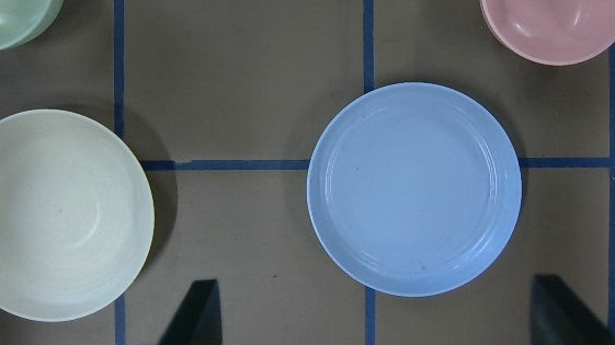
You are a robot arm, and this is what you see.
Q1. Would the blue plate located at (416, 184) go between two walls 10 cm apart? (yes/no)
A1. no

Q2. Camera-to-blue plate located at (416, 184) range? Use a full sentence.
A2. The scene depth at the blue plate located at (416, 184) is 49.8 cm.

